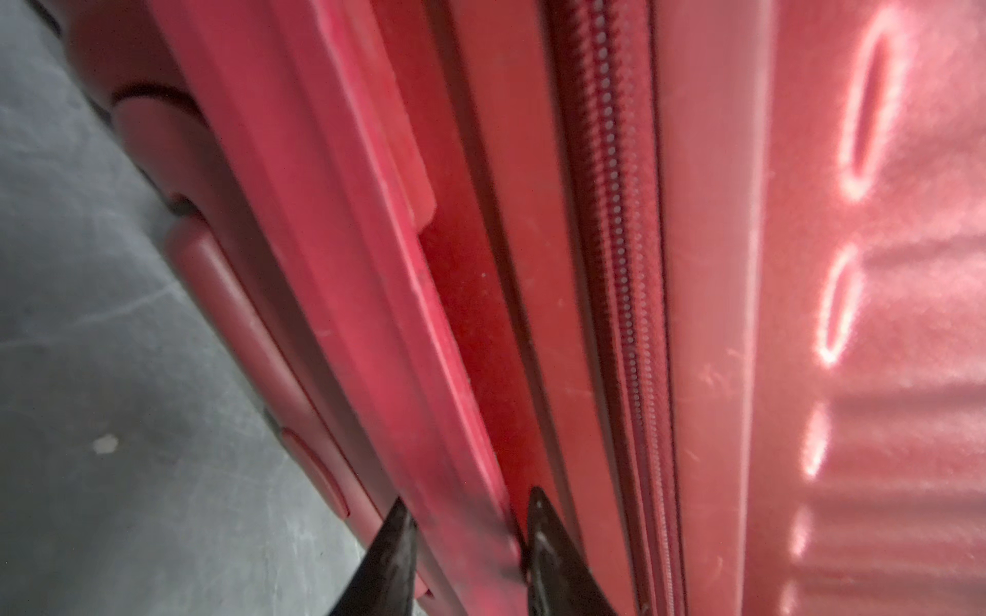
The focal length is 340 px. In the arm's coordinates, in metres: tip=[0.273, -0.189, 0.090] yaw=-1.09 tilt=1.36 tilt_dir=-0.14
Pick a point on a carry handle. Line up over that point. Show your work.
Carry handle: pixel (383, 224)
Going straight down, the gripper lands at: (255, 506)
Offset right in the picture ≈ -0.061 m, after correcting for the viewing angle (in raw pixels, the point is right of the landing spot)
Offset up in the picture ≈ 0.042 m
Picture right, in the arm's axes = (cos(yaw), sin(yaw)) = (cos(-1.09), sin(-1.09)) = (0.462, -0.887)
Picture up, in the arm's axes = (-sin(yaw), cos(yaw)) = (0.887, 0.462)
Move = offset right × picture right + offset up × picture up = -0.061 × (0.462, -0.887) + 0.042 × (0.887, 0.462) = (0.009, 0.074) m
Target = tip + move = (0.273, -0.189) + (0.009, 0.074) = (0.282, -0.115) m
Distance to move = √(0.009² + 0.074²) = 0.075 m
Already lined up (within 0.02 m)? 0.075 ≥ 0.02, so no
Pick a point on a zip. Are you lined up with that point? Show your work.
Zip: pixel (614, 214)
Going straight down, the gripper lands at: (255, 506)
Offset right in the picture ≈ -0.042 m, after correcting for the viewing angle (in raw pixels, the point is right of the landing spot)
Offset up in the picture ≈ 0.049 m
Picture right, in the arm's axes = (cos(yaw), sin(yaw)) = (cos(-1.09), sin(-1.09)) = (0.462, -0.887)
Picture up, in the arm's axes = (-sin(yaw), cos(yaw)) = (0.887, 0.462)
Move = offset right × picture right + offset up × picture up = -0.042 × (0.462, -0.887) + 0.049 × (0.887, 0.462) = (0.024, 0.060) m
Target = tip + move = (0.273, -0.189) + (0.024, 0.060) = (0.297, -0.129) m
Distance to move = √(0.024² + 0.060²) = 0.065 m
Lined up (within 0.02 m)? 0.065 ≥ 0.02, so no
